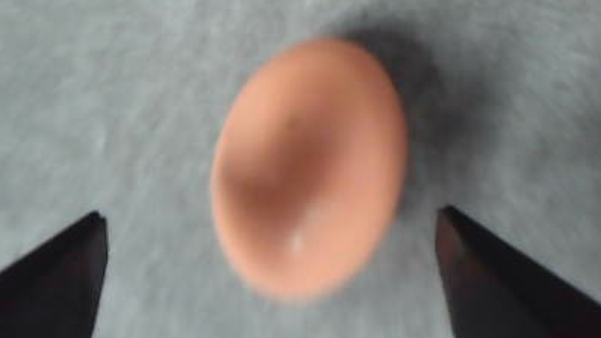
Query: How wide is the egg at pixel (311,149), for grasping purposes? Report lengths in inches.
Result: 1.7 inches
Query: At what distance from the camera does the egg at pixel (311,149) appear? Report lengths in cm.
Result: 14.3 centimeters
